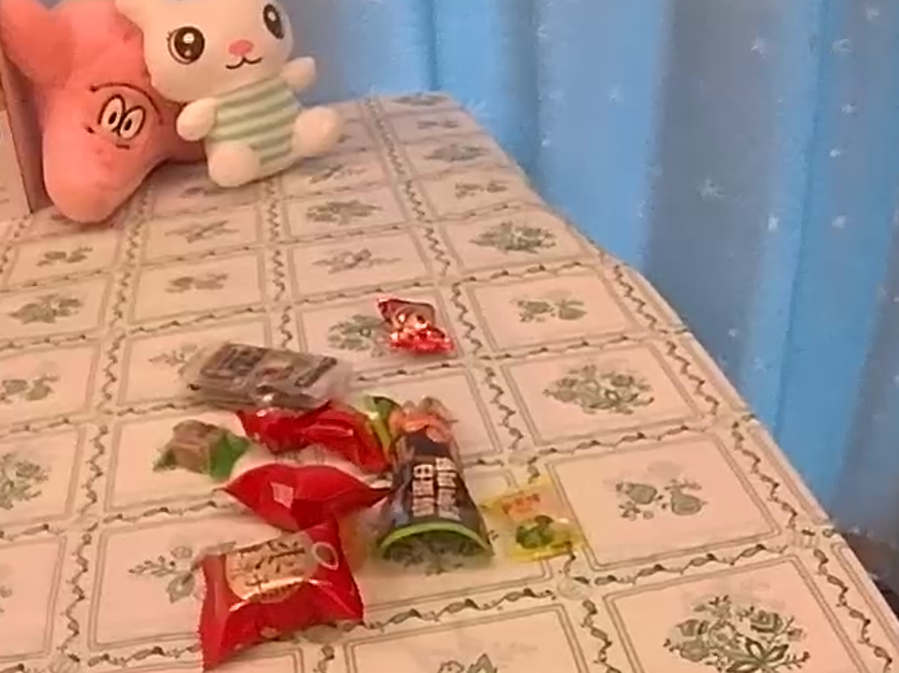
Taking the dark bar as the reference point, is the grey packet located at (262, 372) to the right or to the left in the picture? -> left
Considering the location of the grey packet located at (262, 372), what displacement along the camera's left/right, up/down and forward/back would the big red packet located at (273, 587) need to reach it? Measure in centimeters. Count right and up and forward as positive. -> (-1.8, 9.3, 13.6)
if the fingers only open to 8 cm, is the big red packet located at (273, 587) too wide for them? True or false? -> false
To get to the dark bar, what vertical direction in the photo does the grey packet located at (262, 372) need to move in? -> down
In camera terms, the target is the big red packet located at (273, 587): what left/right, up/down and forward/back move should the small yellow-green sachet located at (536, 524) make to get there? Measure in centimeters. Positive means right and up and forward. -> (-10.4, -2.1, -4.0)
